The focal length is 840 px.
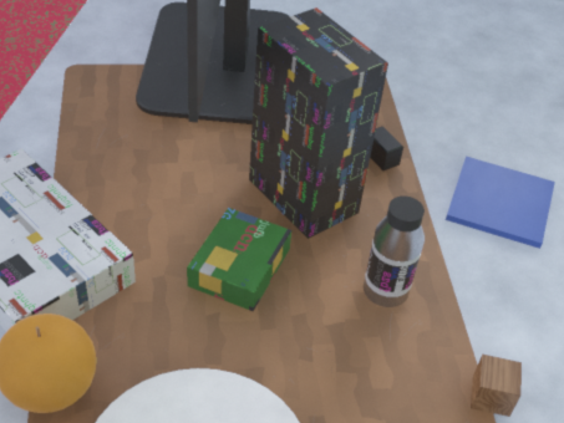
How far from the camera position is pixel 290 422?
65.3cm

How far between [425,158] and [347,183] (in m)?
0.15

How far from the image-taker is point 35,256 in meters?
0.72

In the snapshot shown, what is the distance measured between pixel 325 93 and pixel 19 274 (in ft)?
0.97

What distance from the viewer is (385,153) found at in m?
0.87

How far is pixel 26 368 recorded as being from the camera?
61.5cm

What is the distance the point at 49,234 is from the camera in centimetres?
74.1

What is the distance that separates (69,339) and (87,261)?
0.10 meters

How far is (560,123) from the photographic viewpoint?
97.6 cm

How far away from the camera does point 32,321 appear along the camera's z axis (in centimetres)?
64.0

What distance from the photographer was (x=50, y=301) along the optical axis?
0.69 metres

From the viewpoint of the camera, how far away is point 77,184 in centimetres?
84.4

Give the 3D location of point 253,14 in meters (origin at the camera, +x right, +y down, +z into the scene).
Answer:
(-0.036, -0.247, 1.066)

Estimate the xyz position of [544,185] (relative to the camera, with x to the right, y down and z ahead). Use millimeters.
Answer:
(278, -27, 886)

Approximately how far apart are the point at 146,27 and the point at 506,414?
25.25 inches

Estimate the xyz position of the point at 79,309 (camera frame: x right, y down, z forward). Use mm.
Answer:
(-174, 84, 723)
